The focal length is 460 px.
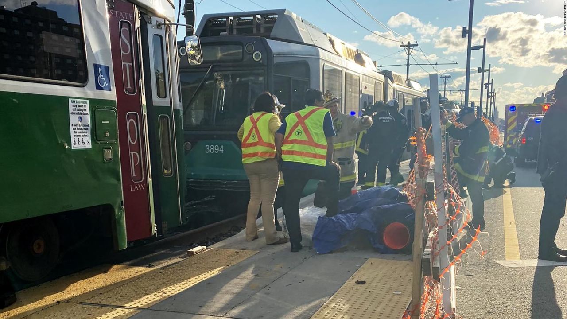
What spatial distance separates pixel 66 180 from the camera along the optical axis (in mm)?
3930

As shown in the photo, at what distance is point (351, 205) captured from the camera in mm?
6062

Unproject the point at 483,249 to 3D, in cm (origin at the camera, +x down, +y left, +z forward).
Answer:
(109, -242, 555)

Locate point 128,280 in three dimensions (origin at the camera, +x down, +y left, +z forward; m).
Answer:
(1.20, 1.53, 4.54)

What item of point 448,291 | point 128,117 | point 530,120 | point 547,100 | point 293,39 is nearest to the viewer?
point 448,291

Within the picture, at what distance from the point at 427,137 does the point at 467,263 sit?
182cm

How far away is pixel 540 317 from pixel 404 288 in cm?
105

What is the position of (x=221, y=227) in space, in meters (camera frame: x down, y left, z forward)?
(1.06, 0.97, 7.19)

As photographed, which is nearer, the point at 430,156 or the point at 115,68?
the point at 115,68

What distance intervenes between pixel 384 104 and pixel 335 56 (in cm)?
143

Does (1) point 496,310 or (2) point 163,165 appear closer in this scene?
(1) point 496,310

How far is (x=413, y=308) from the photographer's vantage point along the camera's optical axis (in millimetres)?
3188

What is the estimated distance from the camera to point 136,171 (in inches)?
185

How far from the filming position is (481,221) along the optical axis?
645 centimetres

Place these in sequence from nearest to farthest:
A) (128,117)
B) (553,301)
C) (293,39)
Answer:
(553,301)
(128,117)
(293,39)

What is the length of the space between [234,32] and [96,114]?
18.1 feet

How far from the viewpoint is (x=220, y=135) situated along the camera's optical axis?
777 cm

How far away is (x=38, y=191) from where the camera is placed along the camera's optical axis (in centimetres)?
369

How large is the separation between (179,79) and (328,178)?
2.16 metres

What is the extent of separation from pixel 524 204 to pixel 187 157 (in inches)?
243

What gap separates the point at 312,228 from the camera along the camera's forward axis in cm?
609

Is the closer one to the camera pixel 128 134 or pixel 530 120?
pixel 128 134

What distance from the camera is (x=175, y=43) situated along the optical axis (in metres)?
5.46
